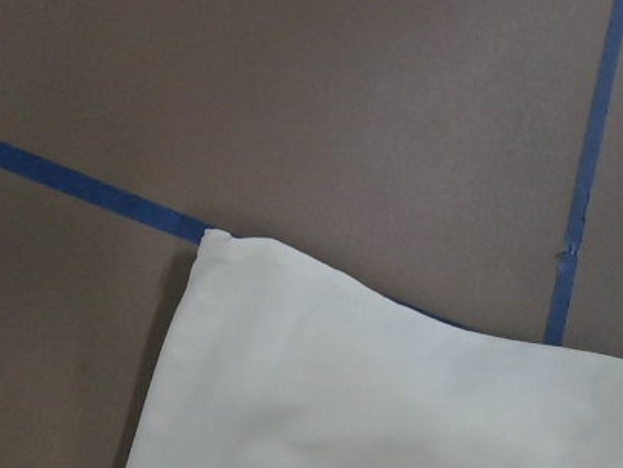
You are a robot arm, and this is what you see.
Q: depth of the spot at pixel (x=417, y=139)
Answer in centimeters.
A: 33.3 cm or so.
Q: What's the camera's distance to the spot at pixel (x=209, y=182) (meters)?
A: I'd estimate 0.296 m.
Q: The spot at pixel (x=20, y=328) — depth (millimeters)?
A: The depth is 258 mm.
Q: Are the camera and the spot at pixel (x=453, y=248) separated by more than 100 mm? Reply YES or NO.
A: YES
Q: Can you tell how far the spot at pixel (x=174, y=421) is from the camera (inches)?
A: 10.3 in, roughly.
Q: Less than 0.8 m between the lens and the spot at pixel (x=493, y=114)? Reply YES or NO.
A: YES
